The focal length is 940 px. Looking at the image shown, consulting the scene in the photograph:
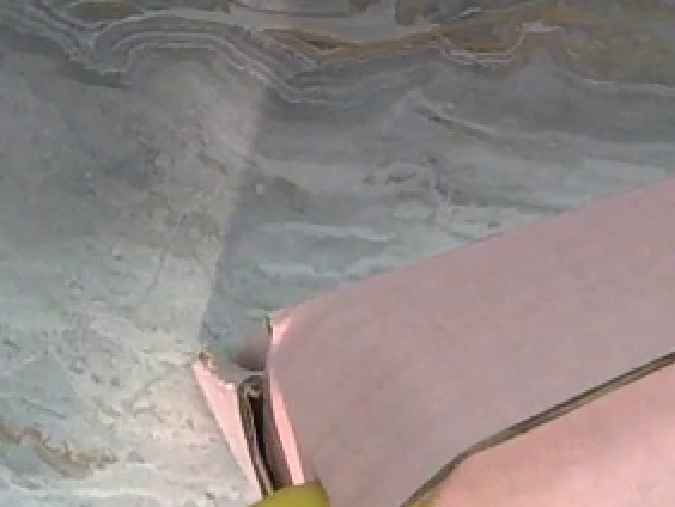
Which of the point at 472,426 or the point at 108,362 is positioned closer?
the point at 472,426

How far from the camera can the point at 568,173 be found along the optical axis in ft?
0.806

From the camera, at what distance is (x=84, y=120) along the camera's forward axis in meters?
0.223

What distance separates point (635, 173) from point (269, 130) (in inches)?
3.86

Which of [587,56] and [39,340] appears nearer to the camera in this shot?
[39,340]

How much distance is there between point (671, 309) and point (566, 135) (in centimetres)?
13.3

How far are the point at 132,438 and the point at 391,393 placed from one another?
0.126 m

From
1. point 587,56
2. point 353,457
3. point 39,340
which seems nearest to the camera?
point 353,457

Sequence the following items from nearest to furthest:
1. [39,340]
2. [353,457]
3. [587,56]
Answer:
[353,457] < [39,340] < [587,56]

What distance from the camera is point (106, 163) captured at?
0.734ft

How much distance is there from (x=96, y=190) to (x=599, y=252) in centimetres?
13.2

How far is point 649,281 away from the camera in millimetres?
125

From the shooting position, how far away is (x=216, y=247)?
0.751 ft

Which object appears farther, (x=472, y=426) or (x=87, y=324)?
(x=87, y=324)

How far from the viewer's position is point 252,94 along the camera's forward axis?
0.230m

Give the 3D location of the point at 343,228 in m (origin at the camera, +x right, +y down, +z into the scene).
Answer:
(0.001, -0.006, 0.235)

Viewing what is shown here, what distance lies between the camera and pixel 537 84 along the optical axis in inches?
9.61

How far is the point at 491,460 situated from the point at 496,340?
1.8 cm

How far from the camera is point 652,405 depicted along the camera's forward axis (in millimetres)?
115

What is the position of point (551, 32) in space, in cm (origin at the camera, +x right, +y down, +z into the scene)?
(5.6, -5.8, 24.5)

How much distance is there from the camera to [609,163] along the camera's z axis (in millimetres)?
248

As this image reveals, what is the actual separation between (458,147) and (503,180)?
0.015 m

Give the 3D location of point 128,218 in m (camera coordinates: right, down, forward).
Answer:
(-0.050, -0.008, 0.225)
